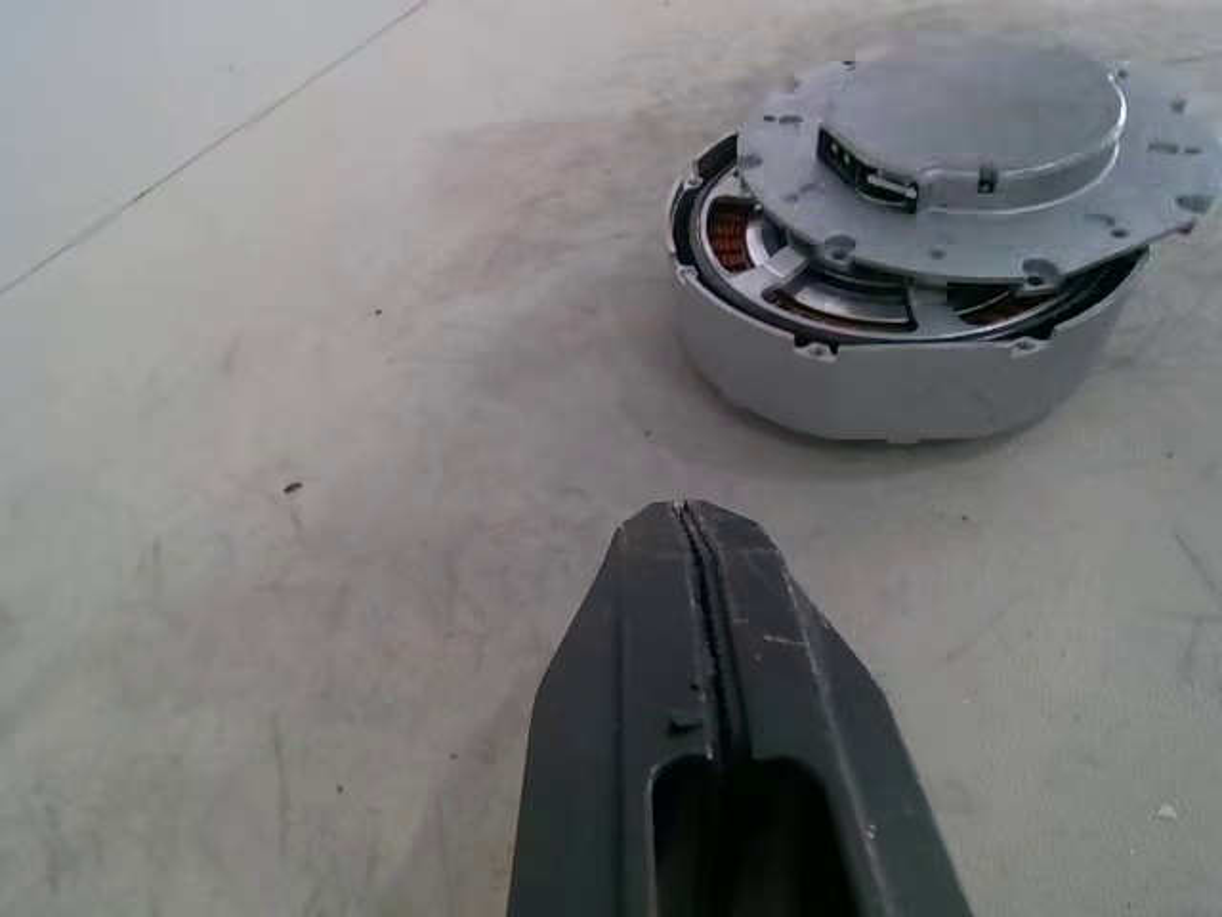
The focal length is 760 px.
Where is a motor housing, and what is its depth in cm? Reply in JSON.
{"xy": [898, 371], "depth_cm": 11.9}
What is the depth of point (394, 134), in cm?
25.1
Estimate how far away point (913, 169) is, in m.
0.120
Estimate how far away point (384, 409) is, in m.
0.164
